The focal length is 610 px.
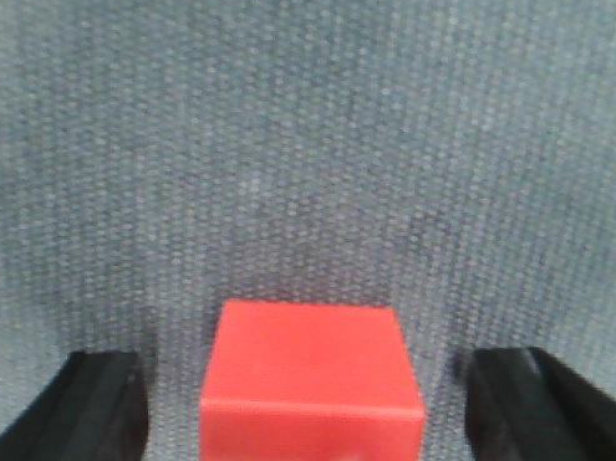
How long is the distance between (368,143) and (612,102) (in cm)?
4.2

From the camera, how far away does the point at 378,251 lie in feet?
0.380

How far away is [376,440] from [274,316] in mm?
31

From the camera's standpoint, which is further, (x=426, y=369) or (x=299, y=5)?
(x=426, y=369)

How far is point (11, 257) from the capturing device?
0.381ft

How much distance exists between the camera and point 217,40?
103 mm

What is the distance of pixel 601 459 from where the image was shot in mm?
82

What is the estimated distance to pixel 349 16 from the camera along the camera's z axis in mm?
102

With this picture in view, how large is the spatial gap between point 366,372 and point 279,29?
5.8 cm

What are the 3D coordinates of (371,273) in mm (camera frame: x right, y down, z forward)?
(12, 8, 117)

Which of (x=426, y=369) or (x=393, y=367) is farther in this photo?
(x=426, y=369)

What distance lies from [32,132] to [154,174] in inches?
0.87

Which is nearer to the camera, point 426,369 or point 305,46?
point 305,46

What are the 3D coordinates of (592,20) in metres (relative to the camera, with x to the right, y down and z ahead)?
(0.047, -0.035, 0.102)

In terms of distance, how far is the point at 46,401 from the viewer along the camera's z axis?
0.326ft

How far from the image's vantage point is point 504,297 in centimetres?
11.9

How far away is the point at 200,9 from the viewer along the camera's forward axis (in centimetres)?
10.1

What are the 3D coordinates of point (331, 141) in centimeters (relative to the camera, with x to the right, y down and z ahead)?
(0.4, -1.6, 10.9)

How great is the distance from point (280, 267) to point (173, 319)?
24mm

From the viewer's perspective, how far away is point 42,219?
0.372 feet

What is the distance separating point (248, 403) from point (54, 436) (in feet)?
0.093
